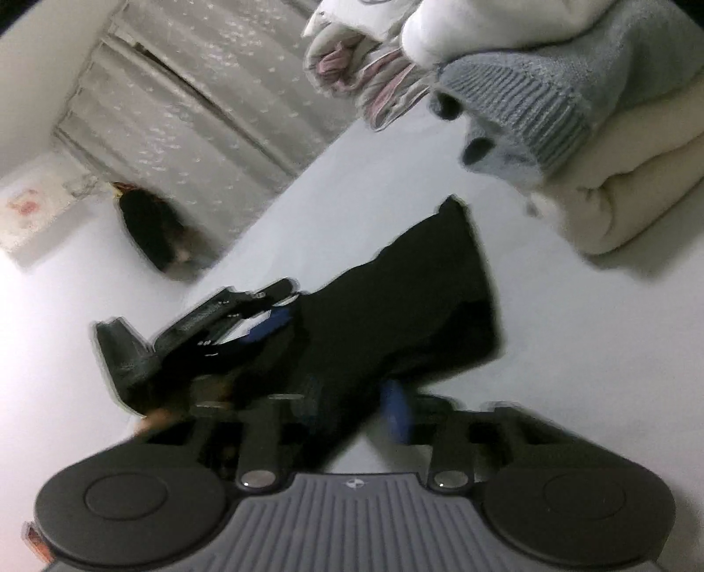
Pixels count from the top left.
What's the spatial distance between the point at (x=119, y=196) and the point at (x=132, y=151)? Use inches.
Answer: 16.4
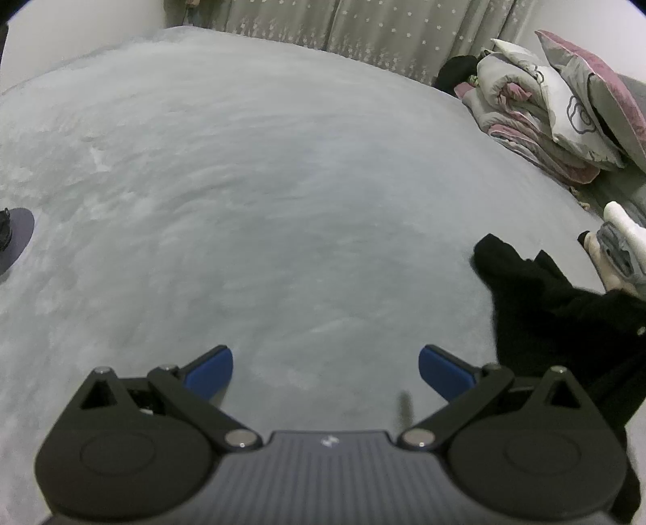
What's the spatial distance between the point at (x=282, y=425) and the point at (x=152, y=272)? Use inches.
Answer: 4.9
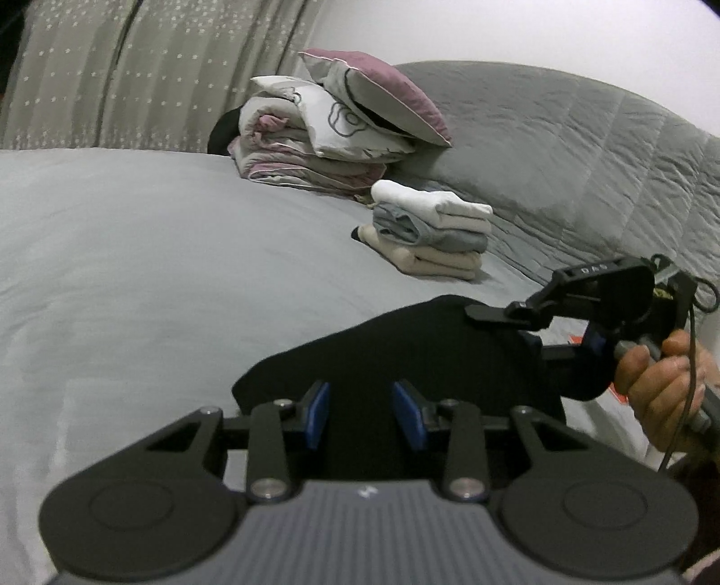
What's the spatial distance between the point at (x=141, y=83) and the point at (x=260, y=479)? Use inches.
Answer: 102.3
